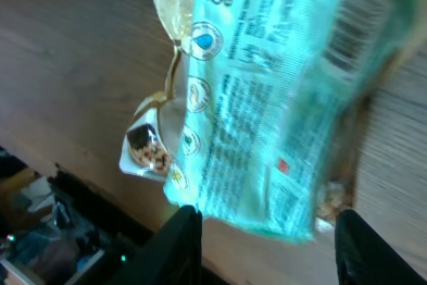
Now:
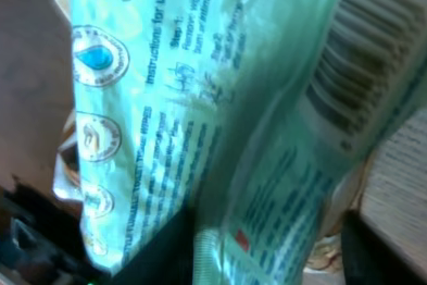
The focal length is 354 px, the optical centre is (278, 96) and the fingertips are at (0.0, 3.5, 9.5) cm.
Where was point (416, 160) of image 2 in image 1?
[380, 135]
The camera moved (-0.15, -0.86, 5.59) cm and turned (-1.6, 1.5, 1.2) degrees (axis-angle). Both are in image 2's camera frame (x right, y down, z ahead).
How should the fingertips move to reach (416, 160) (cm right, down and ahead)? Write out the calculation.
In image 1: (380, 135)
Lens distortion: small
Without the rotation = (380, 135) rotated by (1.6, -1.5, -1.2) degrees = (370, 123)
Shift in x = 370 - 416 = -46 px
Pixels from centre = 370 - 278 = 92 px
Depth = (focal length * move right - pixels from centre * move ahead) / shift = (354 * (-0.15) - 92 * 5.59) / (-46) = (-53.1 - 514.28) / (-46) = -567.38 / (-46) = 12.3 cm
Right of the camera = (x - centre x) * depth / focal length = (416 - 278) * 12.3 / 354 = 4.8 cm
Down from the camera = (y - centre y) * depth / focal length = (160 - 96) * 12.3 / 354 = 2.2 cm
From the fingertips = (right, down, depth) - fingertips = (4.8, 2.2, 12.3) - (0.0, 3.5, 9.5) = (4.8, -1.3, 2.8) cm
Between the fingers? no
